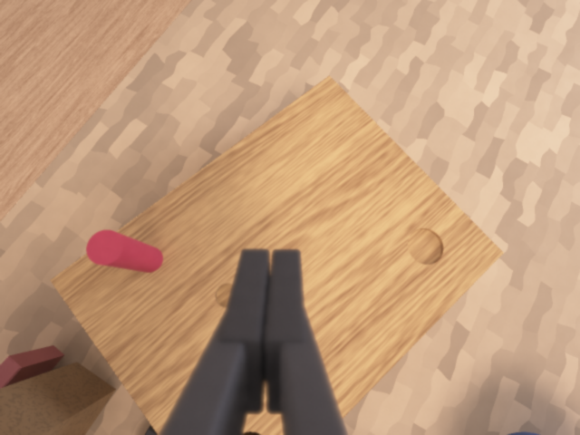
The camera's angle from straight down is 14 degrees.
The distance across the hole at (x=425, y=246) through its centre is 22 mm.
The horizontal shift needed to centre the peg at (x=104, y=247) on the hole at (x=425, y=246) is 162 mm.
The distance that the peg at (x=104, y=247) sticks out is 50 mm.
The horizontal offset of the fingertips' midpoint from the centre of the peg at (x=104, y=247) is 72 mm.
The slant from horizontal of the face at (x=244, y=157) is 0 degrees.
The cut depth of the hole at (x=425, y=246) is 3 mm.
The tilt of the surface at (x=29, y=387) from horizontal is 90 degrees.
